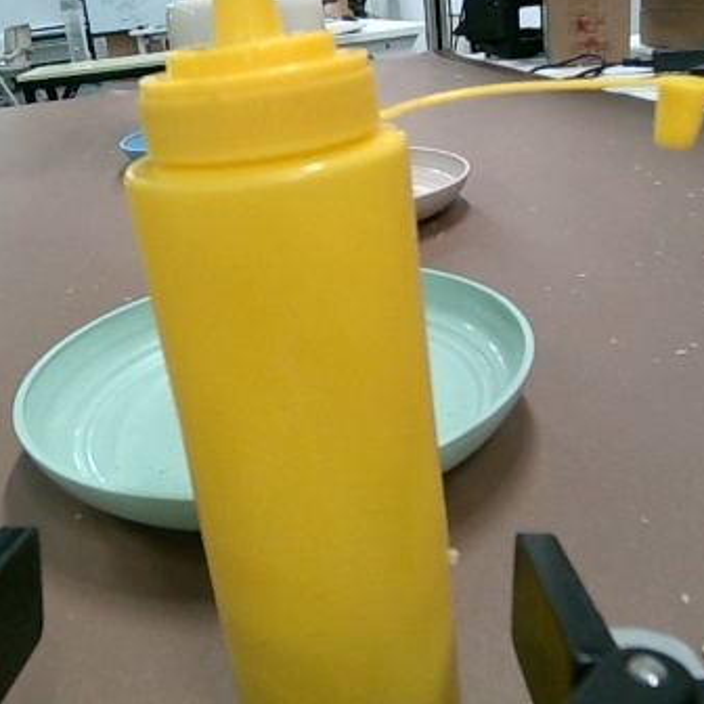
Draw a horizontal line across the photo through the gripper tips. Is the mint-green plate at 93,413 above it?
Yes.
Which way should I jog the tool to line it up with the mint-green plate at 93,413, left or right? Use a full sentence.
With respect to the fingers, the mint-green plate at 93,413 is located on the left.
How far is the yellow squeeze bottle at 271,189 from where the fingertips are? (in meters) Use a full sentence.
From the end effector fingertips to the yellow squeeze bottle at 271,189 it is 0.085 meters.
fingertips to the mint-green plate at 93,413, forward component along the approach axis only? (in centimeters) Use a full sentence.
Looking down the gripper's axis, the fingertips are behind the mint-green plate at 93,413 by 15.5 centimeters.
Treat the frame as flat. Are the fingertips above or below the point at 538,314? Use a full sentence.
In the frame, the fingertips are below the point at 538,314.
